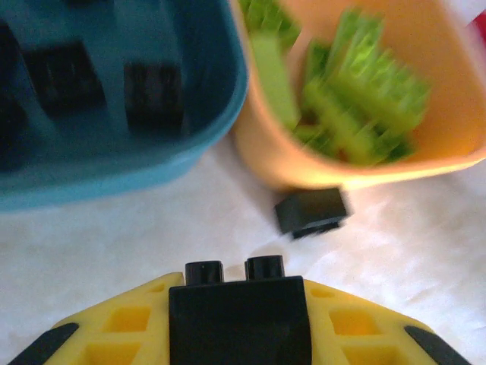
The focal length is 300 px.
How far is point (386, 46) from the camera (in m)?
0.245
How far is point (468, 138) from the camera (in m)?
0.183
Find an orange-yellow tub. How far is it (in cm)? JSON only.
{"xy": [424, 34], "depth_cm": 21.6}
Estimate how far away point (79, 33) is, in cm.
19.0
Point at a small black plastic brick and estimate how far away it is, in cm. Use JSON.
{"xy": [66, 84], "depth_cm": 15.4}
